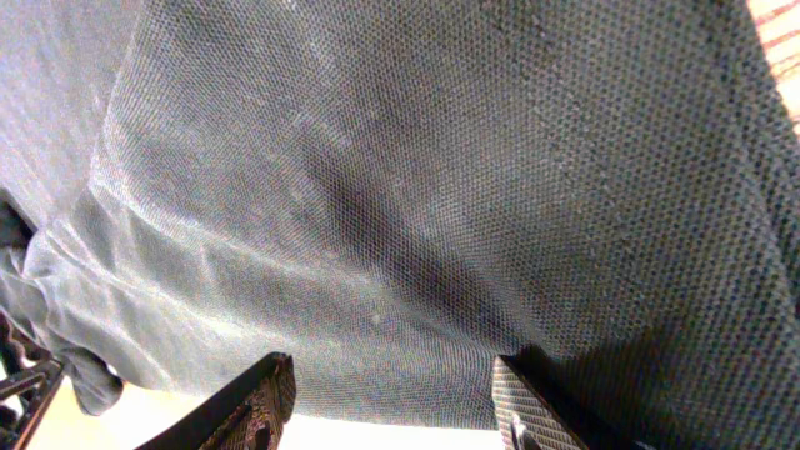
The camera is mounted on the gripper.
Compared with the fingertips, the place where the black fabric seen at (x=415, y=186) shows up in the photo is higher.
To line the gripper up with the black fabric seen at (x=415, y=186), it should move 0.4 cm right and 4.3 cm up.
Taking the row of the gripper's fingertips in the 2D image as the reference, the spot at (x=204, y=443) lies below it.
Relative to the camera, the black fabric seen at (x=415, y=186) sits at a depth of 8.3 cm.
